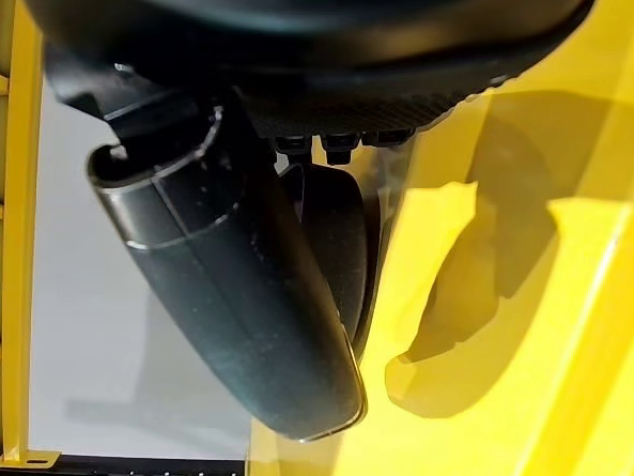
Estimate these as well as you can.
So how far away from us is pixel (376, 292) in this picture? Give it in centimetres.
14.1
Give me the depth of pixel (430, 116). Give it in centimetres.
7.2
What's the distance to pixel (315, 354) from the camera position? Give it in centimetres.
6.8
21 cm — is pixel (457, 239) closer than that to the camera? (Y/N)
Y
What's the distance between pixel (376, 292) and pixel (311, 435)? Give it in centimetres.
7.2
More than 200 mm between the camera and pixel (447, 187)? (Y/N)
N
